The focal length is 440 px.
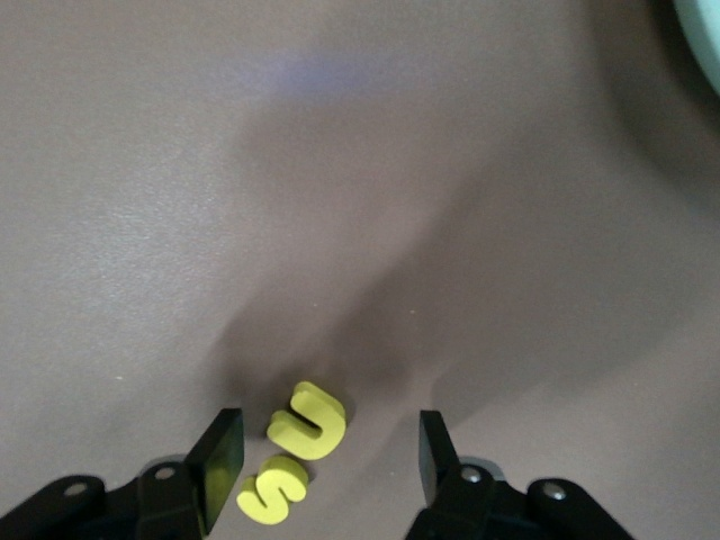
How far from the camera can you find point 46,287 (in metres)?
0.144

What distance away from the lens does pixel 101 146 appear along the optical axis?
0.135 metres

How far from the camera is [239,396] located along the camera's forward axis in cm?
15.7

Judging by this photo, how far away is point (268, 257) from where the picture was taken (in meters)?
0.146

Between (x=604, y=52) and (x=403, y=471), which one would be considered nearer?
(x=604, y=52)

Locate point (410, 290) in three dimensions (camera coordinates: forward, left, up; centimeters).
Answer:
(15.2, -1.6, -0.7)

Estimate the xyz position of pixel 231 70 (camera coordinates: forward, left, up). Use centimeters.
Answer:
(13.2, 4.0, 6.1)

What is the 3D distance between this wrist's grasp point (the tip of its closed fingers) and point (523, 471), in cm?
7.8

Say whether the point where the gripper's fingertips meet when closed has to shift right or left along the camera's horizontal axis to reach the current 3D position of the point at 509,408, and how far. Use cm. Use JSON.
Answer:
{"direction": "right", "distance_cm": 6.6}

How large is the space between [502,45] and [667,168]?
0.070 meters

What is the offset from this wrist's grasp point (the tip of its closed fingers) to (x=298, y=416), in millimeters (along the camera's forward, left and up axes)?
(-4, 13, 6)

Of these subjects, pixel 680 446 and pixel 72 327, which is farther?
pixel 680 446

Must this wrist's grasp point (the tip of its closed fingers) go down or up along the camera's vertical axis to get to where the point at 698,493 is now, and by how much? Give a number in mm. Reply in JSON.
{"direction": "down", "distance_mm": 33}

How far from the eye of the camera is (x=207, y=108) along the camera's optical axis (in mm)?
134

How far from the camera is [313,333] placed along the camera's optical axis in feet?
0.503

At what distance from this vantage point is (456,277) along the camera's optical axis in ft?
0.497

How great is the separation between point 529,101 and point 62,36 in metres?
0.143

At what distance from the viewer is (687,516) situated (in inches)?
7.19

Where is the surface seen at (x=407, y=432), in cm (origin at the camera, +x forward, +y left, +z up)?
(16.5, -1.7, -6.1)

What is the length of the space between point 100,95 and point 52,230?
46mm

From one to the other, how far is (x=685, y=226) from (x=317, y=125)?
0.132 m

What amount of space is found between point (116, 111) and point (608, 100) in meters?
0.155

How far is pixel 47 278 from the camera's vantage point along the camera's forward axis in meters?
0.143

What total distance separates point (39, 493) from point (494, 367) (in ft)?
0.457

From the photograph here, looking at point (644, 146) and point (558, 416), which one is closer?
point (644, 146)
